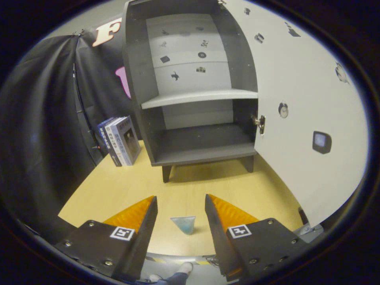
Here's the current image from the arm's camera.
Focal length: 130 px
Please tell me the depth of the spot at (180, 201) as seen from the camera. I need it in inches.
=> Approximately 14.4 in.
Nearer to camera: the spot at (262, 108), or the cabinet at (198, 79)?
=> Pretty sure it's the spot at (262, 108).
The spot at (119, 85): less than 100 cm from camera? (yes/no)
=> Yes
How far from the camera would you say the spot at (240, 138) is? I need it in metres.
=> Estimated at 0.455 m.
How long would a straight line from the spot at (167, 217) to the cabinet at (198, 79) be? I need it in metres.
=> It's about 0.615 m.
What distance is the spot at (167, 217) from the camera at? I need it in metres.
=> Roughly 0.307 m from the viewpoint.
